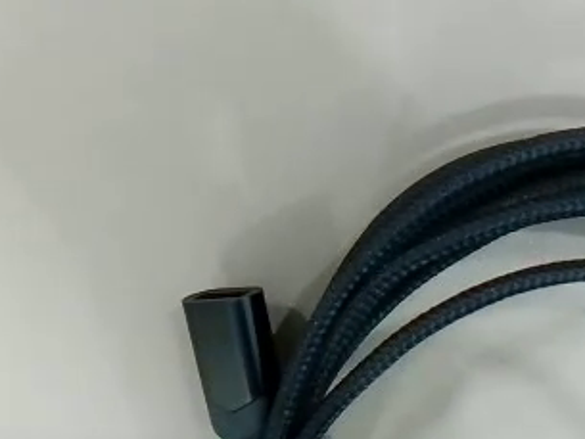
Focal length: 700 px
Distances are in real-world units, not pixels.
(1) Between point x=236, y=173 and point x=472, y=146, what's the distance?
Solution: Approximately 1.9 in.
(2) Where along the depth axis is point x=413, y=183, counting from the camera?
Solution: Approximately 5.5 in.
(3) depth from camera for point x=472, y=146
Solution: Approximately 5.4 in.
